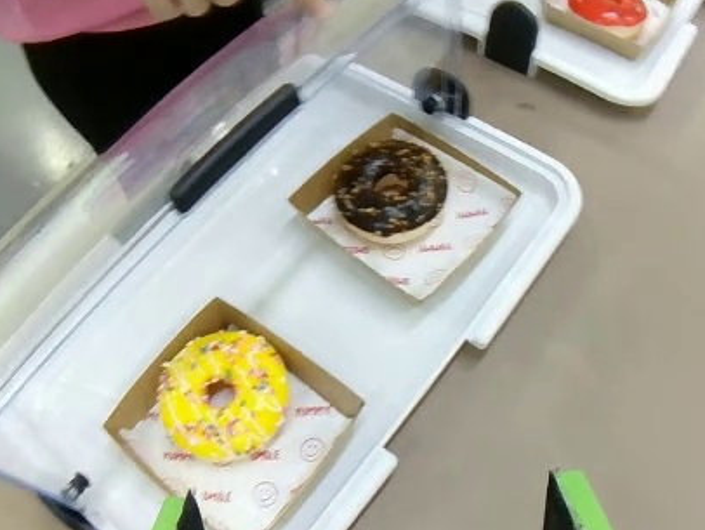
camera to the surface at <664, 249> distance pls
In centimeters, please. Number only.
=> 49.1
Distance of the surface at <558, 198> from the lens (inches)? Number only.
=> 19.5
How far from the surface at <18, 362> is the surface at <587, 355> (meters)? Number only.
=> 0.385
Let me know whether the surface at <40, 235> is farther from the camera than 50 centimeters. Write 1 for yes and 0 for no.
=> 0
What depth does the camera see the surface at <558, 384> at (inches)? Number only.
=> 17.3
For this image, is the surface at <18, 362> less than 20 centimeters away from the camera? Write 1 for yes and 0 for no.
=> 0
